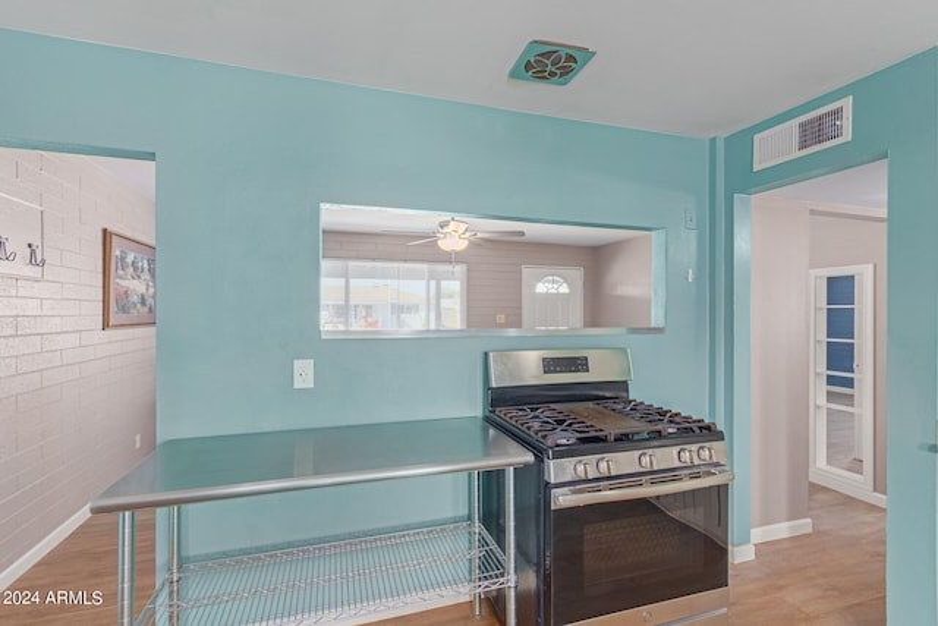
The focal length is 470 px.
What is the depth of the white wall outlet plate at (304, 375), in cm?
188.2
